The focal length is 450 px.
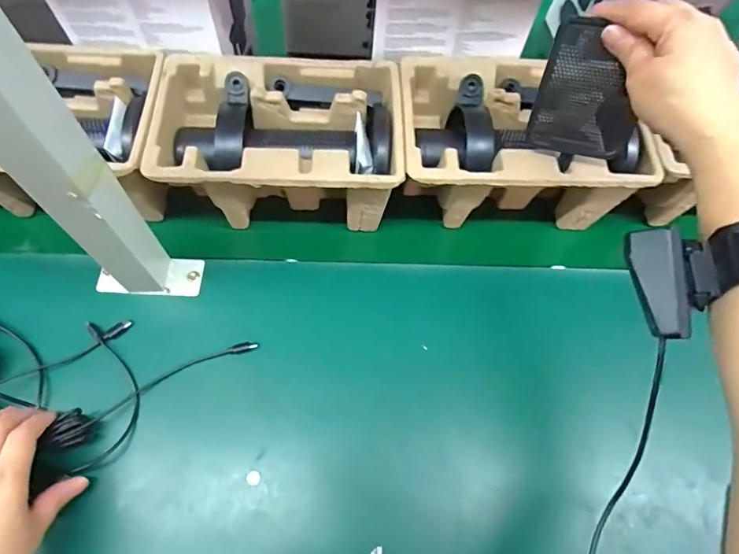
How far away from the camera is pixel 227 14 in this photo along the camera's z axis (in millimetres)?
428

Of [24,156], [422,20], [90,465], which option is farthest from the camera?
[422,20]

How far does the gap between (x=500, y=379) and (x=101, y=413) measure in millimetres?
375

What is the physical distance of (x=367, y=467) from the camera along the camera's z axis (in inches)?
17.21

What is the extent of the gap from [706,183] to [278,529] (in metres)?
0.402

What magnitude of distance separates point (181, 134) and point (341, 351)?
0.263m

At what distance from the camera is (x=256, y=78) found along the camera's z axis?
43.5cm

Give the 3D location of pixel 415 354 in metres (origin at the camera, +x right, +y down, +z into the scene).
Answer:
(0.047, 0.081, 0.473)

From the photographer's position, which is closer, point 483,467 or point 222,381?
point 222,381

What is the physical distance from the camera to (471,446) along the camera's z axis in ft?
1.493

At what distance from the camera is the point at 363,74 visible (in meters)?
0.444

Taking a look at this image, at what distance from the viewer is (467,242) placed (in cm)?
53.6

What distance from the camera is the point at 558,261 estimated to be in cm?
53.1

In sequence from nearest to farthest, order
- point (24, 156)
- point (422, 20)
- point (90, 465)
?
1. point (24, 156)
2. point (90, 465)
3. point (422, 20)

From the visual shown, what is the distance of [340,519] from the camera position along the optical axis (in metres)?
0.408

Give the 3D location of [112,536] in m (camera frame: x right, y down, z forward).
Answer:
(-0.205, 0.207, 0.347)

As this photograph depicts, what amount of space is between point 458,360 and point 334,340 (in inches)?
5.17

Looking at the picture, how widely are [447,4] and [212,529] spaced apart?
19.41 inches

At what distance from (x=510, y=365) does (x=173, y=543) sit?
34.4 centimetres

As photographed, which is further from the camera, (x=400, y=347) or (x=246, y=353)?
(x=400, y=347)

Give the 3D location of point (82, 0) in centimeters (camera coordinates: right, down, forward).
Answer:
(-26.0, -25.0, 39.2)

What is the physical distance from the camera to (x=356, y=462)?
1.428 feet
